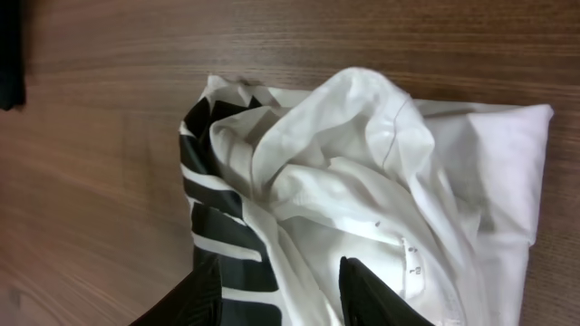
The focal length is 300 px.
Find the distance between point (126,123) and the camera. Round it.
About 31 centimeters
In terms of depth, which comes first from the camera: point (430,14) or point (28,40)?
Point (430,14)
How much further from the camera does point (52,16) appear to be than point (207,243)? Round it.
About 15 centimeters
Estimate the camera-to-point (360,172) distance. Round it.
About 17 centimeters
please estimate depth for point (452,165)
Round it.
About 17 centimeters
